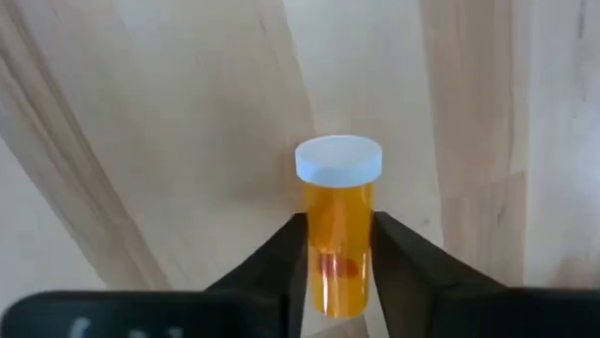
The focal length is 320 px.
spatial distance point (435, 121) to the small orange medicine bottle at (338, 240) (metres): 0.059
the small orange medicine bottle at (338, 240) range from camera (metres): 0.098
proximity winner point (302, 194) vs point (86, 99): point (86, 99)
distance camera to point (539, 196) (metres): 0.145
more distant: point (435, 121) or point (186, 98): point (435, 121)
